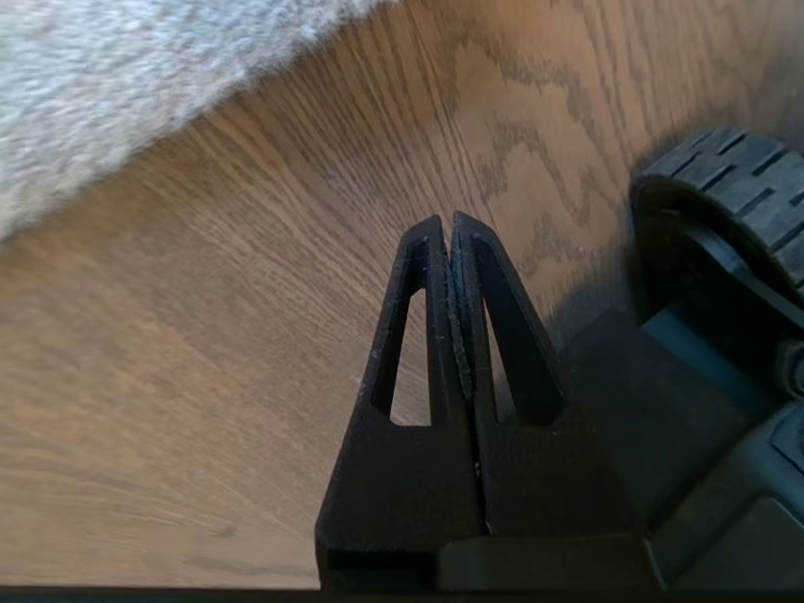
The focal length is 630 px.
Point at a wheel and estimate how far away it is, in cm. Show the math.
Pixel: (726, 179)
Endpoints: (739, 253), (797, 153)
Span in pixels = √((797 - 739)² + (253 - 153)²) = 116 px
Actual span ≈ 6.1 cm
Distance from the camera = focal length · actual span / span in pixels = 630 · 6.1 / 116 = 33.1 cm
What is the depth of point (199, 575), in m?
0.460
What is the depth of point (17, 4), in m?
0.174
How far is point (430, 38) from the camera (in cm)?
26.6
